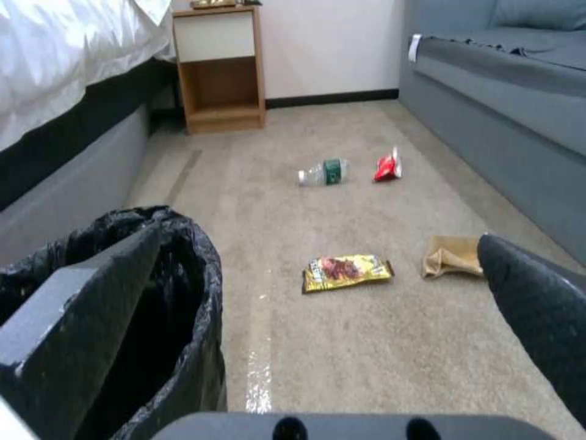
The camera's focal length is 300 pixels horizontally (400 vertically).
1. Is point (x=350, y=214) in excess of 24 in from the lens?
yes
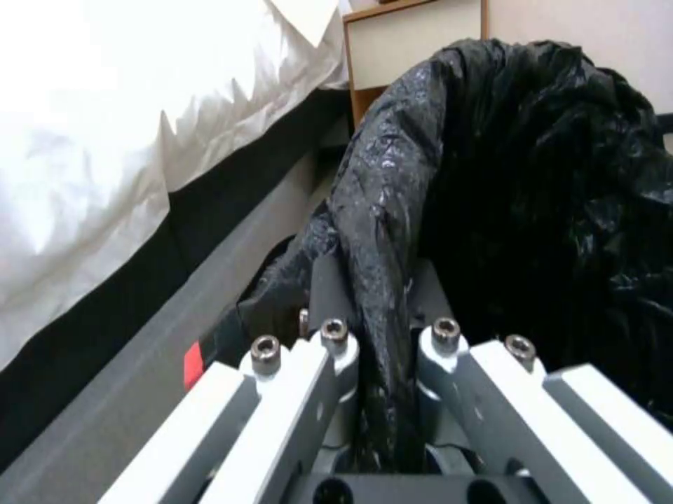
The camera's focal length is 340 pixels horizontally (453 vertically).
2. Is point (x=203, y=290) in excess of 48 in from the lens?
no
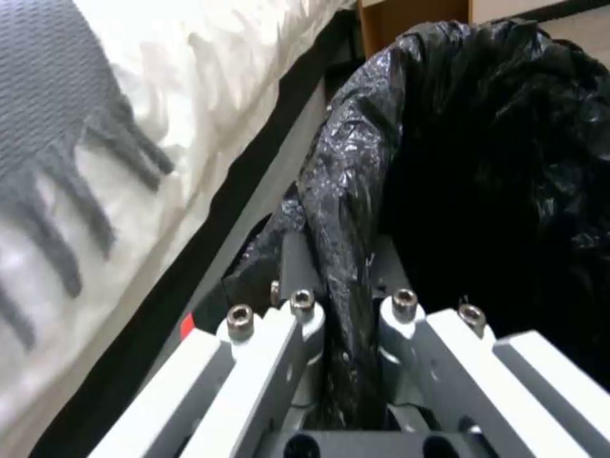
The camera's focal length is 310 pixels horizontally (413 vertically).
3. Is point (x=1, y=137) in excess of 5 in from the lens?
yes
